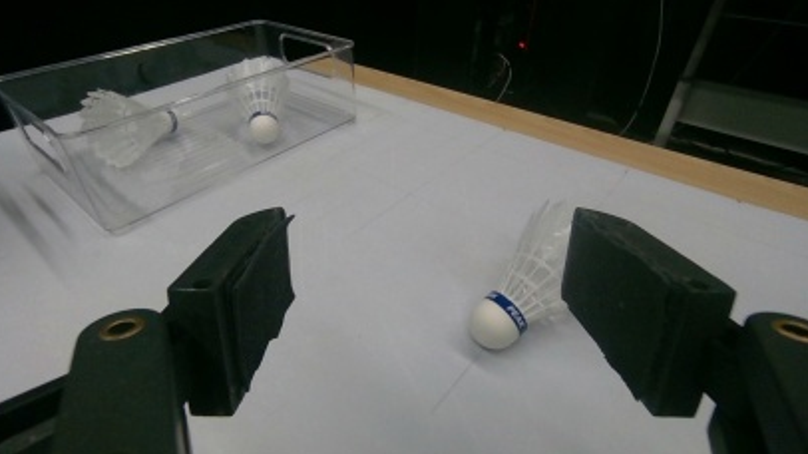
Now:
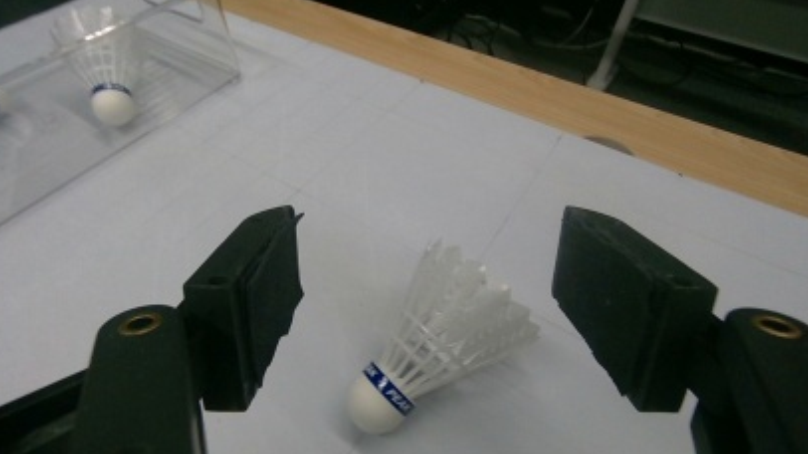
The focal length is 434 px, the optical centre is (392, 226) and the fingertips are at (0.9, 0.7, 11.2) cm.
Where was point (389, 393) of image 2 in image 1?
[509, 308]
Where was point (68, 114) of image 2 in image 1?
[223, 136]
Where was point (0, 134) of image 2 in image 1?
[171, 146]
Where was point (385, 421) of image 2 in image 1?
[503, 335]
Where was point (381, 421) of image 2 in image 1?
[500, 335]
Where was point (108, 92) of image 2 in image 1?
[264, 117]
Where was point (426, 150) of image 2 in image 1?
[513, 173]
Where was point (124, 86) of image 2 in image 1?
[274, 115]
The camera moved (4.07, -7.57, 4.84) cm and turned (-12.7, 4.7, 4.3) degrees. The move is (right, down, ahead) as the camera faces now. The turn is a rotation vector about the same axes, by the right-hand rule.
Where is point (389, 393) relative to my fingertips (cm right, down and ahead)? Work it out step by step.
Match in image 1: (509, 308)
Lens distortion: small
Corrected for the turn = (509, 308) rotated by (12.7, -4.7, -4.3) degrees = (472, 203)
Disparity in y = 203 - 393 = -190 px
Pixels from centre = 203 - 226 = -23 px
Depth = (focal length * move down - pixels from centre * move ahead) / disparity = (434 * (-7.57) - (-23) * 4.84) / (-190) = (-3285.38 - (-111.32)) / (-190) = -3174.06 / (-190) = 16.7 cm
Right of the camera = (x - centre x) * depth / focal length = (389 - 392) * 16.7 / 434 = -0.1 cm
Down from the camera = (y - centre y) * depth / focal length = (393 - 226) * 16.7 / 434 = 6.4 cm
From the fingertips = (right, down, depth) - fingertips = (-0.1, 6.4, 16.7) - (0.9, 0.7, 11.2) = (-1.0, 5.7, 5.5) cm
Would closing now pinch that exact spot? no
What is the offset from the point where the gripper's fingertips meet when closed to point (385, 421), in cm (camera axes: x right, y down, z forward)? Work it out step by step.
Match in image 1: (503, 335)
Lens distortion: small
Corrected for the turn = (503, 335) rotated by (12.7, -4.7, -4.3) degrees = (467, 229)
Disparity in y = 229 - 421 = -192 px
Pixels from centre = 229 - 226 = 3 px
Depth = (focal length * move down - pixels from centre * move ahead) / disparity = (434 * (-7.57) - 3 * 4.84) / (-192) = (-3285.38 - 14.52) / (-192) = -3299.9 / (-192) = 17.2 cm
Right of the camera = (x - centre x) * depth / focal length = (385 - 392) * 17.2 / 434 = -0.3 cm
Down from the camera = (y - centre y) * depth / focal length = (421 - 226) * 17.2 / 434 = 7.7 cm
From the fingertips = (right, down, depth) - fingertips = (-0.3, 7.7, 17.2) - (0.9, 0.7, 11.2) = (-1.2, 7.0, 6.0) cm
Would closing now pinch that exact spot? no
